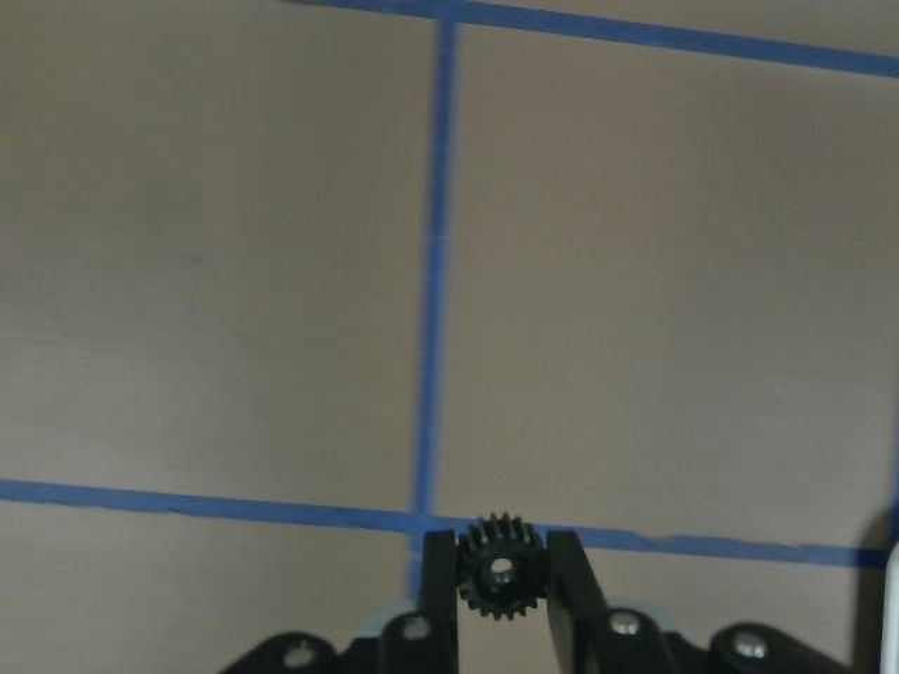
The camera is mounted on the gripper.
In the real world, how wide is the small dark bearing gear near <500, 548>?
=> approximately 1.9cm
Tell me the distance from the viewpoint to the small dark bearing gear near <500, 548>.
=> approximately 14.2cm
